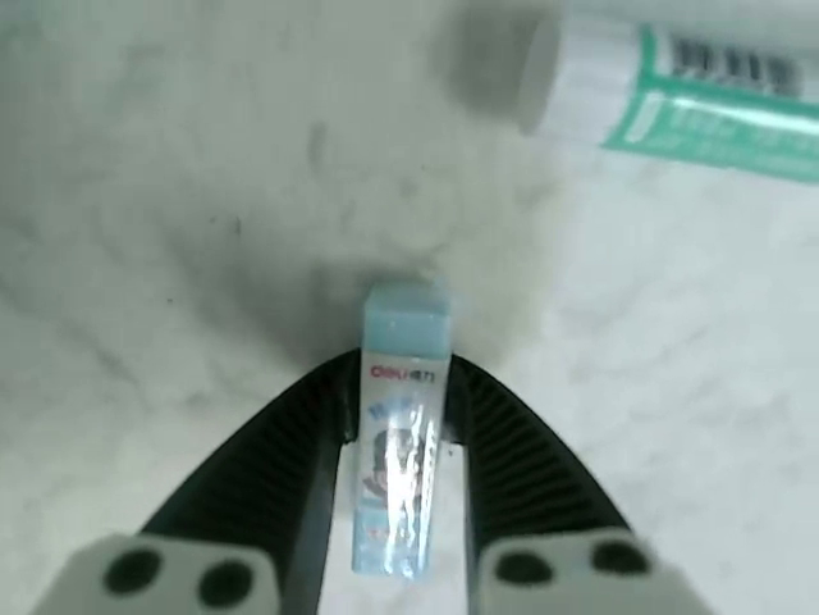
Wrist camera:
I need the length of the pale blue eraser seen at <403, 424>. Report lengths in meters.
I'd say 0.065 meters.
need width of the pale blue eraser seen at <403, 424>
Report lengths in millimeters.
Looks like 17 millimeters.
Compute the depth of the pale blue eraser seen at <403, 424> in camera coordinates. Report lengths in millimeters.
119 millimeters.
